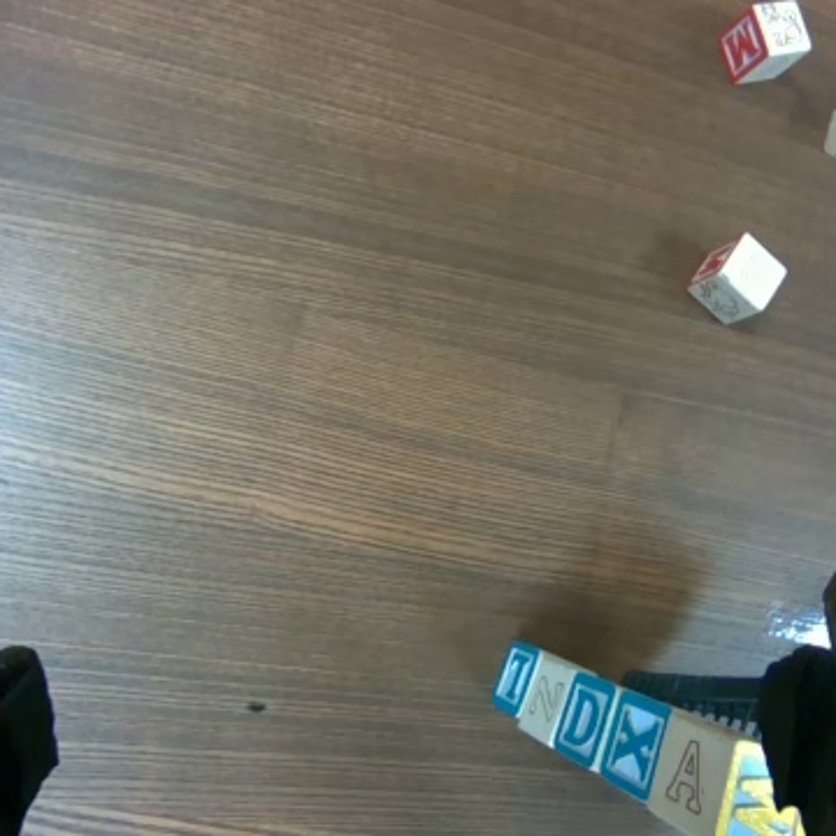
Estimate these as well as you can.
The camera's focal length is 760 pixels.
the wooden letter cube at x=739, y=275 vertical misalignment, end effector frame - 2.7 cm down
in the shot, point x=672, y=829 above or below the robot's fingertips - below
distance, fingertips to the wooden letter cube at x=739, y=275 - 33.6 cm
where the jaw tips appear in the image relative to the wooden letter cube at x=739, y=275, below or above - below
